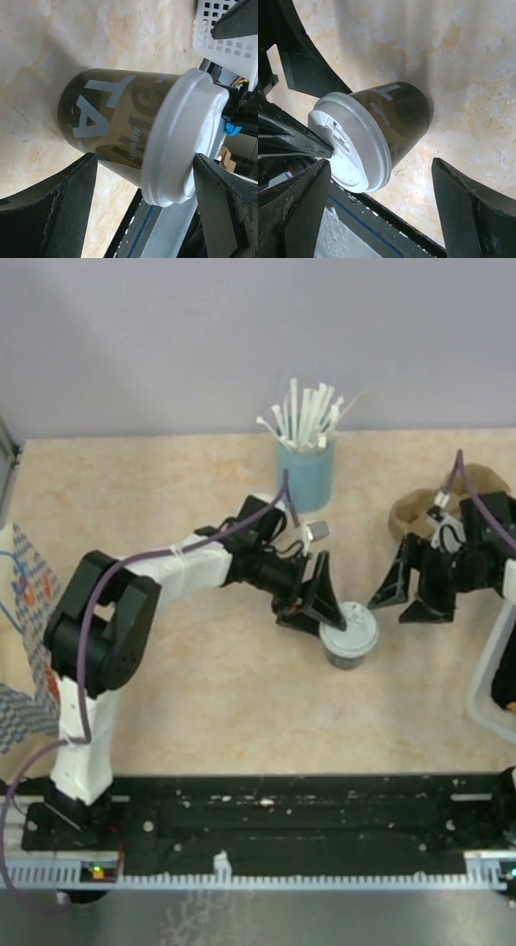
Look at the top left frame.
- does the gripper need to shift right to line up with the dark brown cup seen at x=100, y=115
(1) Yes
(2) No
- (2) No
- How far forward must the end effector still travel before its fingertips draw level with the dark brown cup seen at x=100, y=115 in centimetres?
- 1.6 centimeters.
